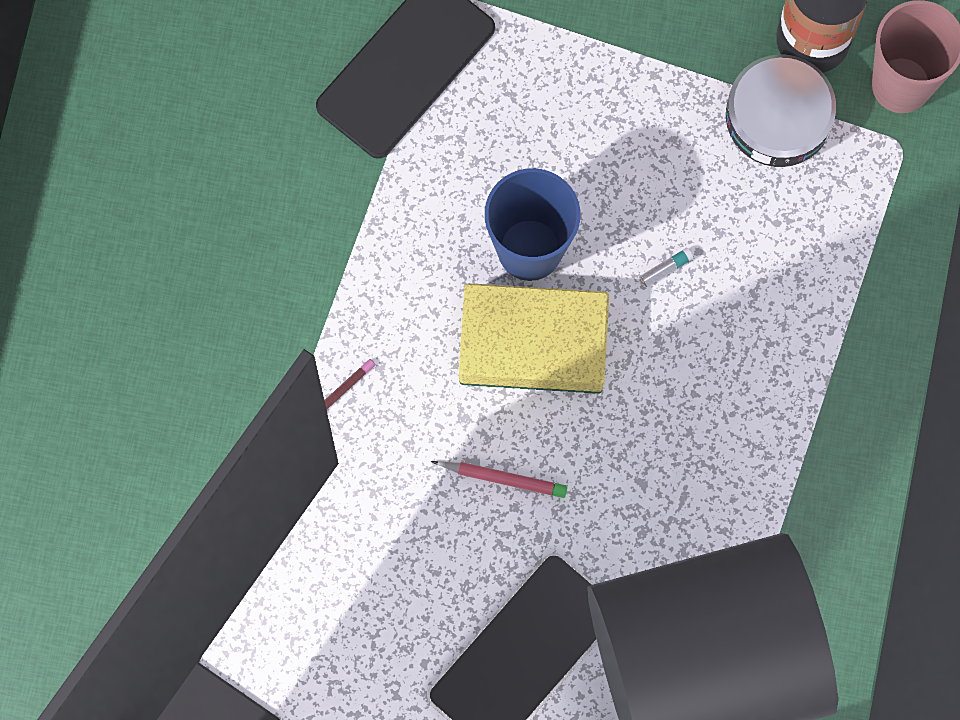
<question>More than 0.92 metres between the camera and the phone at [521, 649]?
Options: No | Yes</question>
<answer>Yes</answer>
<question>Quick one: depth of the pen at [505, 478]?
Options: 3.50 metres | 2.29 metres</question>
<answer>2.29 metres</answer>
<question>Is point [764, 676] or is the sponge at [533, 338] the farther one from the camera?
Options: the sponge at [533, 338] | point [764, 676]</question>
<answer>the sponge at [533, 338]</answer>
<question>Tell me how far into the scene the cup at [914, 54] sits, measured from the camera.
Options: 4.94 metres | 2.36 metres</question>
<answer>2.36 metres</answer>
